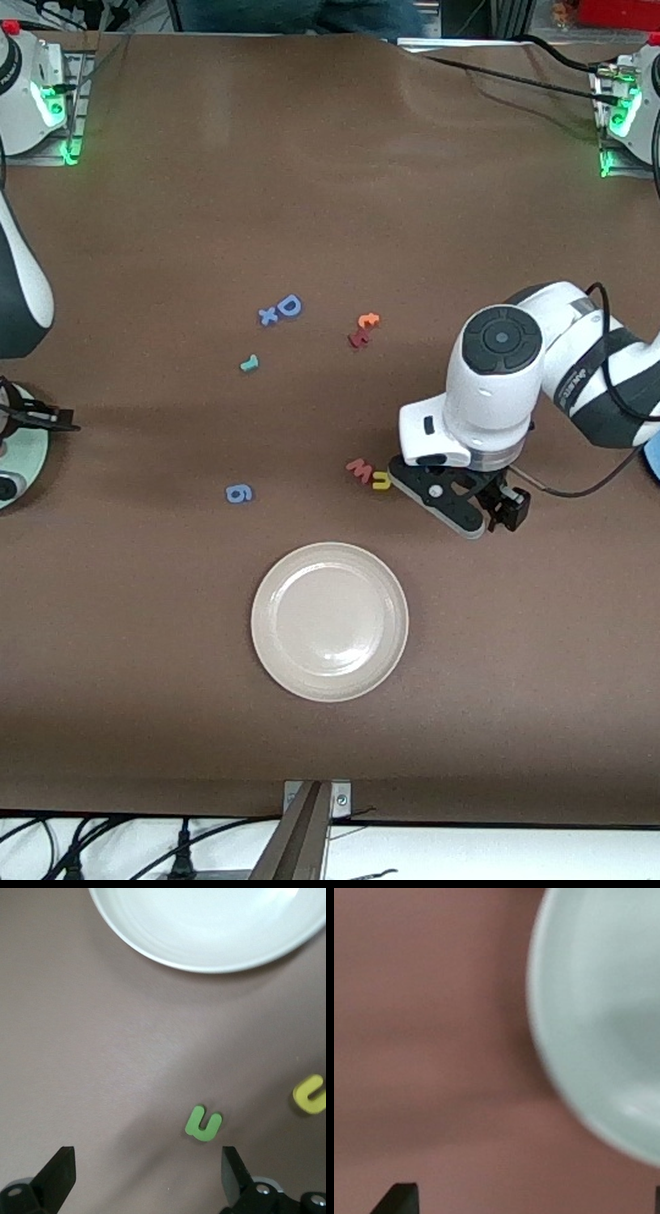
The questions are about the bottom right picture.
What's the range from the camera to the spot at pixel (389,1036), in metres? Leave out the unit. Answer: 0.237
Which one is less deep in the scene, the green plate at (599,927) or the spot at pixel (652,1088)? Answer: green plate at (599,927)
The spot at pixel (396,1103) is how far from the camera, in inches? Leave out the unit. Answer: 10.0
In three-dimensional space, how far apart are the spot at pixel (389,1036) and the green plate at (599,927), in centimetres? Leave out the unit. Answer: 10.6
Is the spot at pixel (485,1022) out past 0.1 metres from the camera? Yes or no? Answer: yes
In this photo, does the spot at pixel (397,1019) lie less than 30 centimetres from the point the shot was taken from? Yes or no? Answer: yes
